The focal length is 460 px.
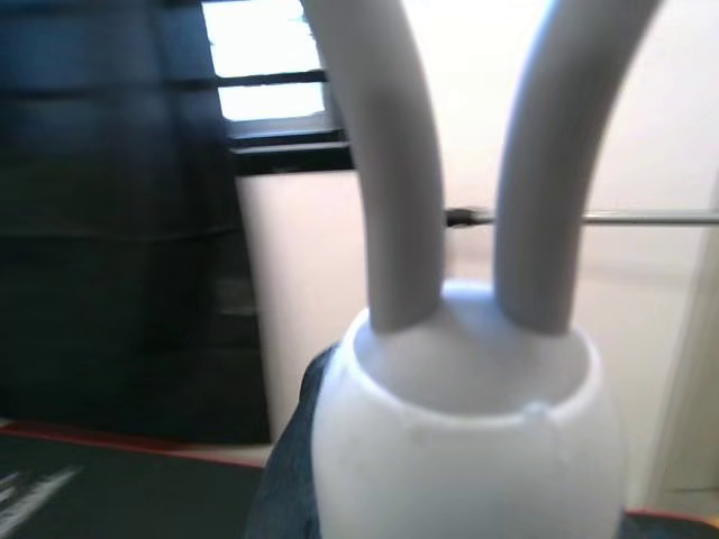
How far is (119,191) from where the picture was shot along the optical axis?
597 mm

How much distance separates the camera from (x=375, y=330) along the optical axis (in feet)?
0.257

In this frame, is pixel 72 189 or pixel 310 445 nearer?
pixel 310 445

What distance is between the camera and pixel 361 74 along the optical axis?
60mm

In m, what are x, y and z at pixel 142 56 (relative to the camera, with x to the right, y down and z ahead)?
(-0.259, -0.248, 0.540)

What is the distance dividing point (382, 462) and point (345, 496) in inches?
0.42

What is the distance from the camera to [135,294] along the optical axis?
2.145ft

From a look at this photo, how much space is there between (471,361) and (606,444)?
0.025 m

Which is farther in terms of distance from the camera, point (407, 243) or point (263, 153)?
point (263, 153)

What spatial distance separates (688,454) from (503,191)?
3.380 ft

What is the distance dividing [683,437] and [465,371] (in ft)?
3.255

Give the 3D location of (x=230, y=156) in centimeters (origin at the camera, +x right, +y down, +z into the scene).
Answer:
(-17.6, -14.8, 62.3)

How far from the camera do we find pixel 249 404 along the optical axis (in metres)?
0.728

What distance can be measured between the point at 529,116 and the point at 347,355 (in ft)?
0.155

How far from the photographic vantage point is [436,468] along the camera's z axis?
0.063 m

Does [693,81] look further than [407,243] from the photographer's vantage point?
Yes

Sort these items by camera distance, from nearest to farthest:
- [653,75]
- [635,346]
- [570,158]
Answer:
[570,158], [653,75], [635,346]

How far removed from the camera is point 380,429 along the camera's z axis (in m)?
0.068

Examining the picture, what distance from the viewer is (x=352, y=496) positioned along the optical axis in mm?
71

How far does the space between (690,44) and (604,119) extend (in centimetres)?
69.5

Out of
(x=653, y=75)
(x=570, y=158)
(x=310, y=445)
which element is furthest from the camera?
(x=653, y=75)

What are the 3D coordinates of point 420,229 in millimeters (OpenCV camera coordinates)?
(9, -5, 70)

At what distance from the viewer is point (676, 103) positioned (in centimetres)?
60.6
